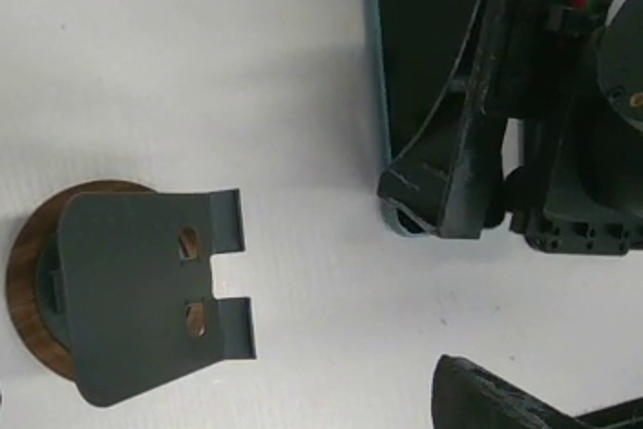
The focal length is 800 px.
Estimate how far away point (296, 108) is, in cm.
39.2
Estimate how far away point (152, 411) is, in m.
0.369
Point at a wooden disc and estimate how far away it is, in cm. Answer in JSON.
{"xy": [39, 336], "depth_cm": 34.6}
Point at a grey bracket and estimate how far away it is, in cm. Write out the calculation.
Pixel: (141, 322)
Edges: (134, 194), (153, 387)
Apparent size = √((153 − 134)² + (387 − 194)²) = 194 px
True size ≈ 6.6 cm
Distance from the camera = focal length × true size / apparent size = 800 × 6.6 / 194 = 27.2 cm
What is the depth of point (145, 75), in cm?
36.8
